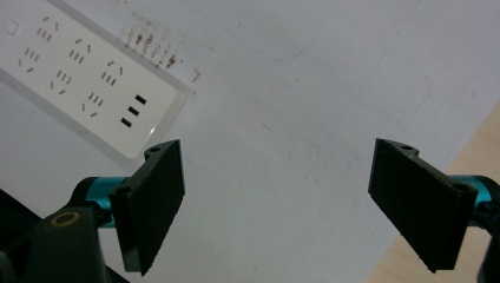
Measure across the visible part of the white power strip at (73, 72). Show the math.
Physical size ≈ 8.4 cm
Opposite edges: (53, 103), (98, 36)
Size in pixels = √((98 − 53)² + (103 − 36)²) = 81 px
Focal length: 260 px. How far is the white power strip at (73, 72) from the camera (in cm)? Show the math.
Depth = focal length × physical size / size in pixels = 260 × 8.4 / 81 = 27.0 cm
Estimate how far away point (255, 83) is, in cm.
27.8
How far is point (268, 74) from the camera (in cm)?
27.7
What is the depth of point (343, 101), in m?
0.27
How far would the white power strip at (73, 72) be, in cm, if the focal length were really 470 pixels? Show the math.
Depth = focal length × physical size / size in pixels = 470 × 8.4 / 81 = 48.7 cm
